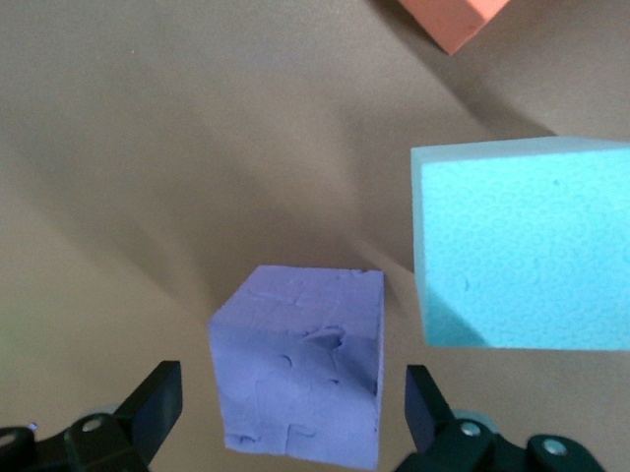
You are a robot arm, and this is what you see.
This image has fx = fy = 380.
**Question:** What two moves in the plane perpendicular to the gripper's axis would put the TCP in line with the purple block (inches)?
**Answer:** 0.2 inches right and 0.8 inches up in the tool frame.

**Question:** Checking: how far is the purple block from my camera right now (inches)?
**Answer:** Its depth is about 5.3 inches.

